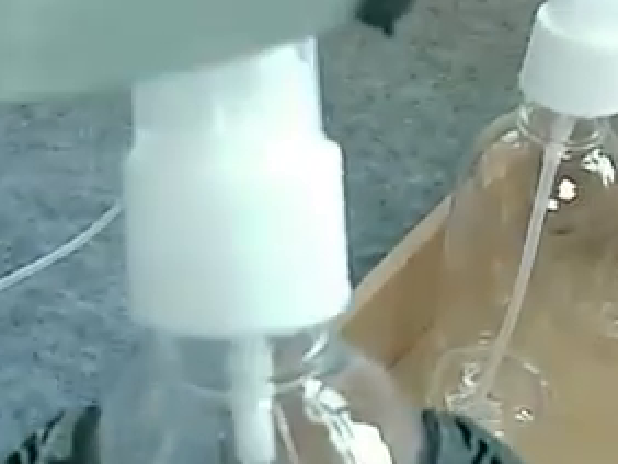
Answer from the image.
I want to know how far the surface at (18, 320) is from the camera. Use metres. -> 0.304 m.
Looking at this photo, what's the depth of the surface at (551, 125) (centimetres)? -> 21.2 cm.
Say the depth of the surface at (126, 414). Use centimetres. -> 10.9 cm.
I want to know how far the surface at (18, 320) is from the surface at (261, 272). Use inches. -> 8.9 in.
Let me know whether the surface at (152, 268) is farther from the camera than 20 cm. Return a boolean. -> False
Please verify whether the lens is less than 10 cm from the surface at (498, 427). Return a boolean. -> False
